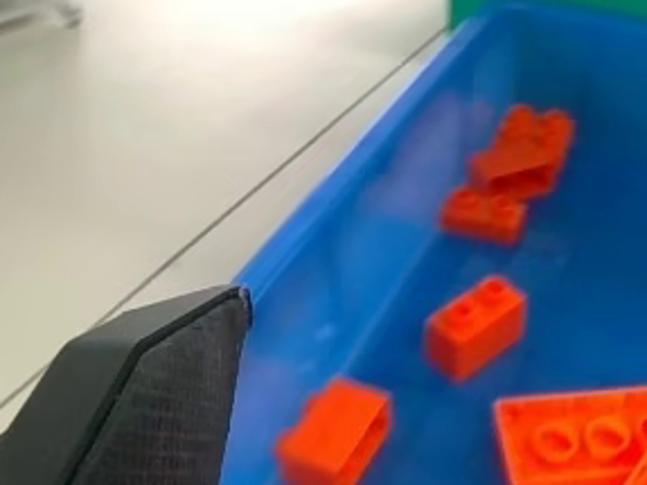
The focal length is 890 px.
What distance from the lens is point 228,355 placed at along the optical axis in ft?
0.32

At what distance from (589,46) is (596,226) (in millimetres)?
78

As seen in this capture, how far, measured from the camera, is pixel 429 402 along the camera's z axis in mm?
266

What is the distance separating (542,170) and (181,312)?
0.888 feet

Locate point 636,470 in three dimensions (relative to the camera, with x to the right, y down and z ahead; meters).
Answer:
(0.079, 0.058, 0.217)

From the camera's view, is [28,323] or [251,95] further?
[251,95]

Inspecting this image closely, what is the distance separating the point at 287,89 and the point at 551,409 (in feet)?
0.78

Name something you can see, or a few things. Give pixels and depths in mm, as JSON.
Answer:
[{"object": "blue bin", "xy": [323, 197], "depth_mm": 256}]

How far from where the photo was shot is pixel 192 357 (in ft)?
0.28

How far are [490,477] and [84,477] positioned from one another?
195 mm

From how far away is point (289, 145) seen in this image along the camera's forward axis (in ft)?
1.27

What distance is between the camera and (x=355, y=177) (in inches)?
10.43

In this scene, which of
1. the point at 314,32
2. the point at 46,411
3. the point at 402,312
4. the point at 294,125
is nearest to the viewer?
the point at 46,411

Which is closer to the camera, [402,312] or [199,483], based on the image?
[199,483]

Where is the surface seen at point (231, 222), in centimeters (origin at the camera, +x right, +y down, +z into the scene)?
(-3.4, -0.8, 34.7)

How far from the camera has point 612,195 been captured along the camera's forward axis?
343 millimetres

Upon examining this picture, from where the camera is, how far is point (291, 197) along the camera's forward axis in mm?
358

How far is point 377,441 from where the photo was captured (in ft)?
0.82
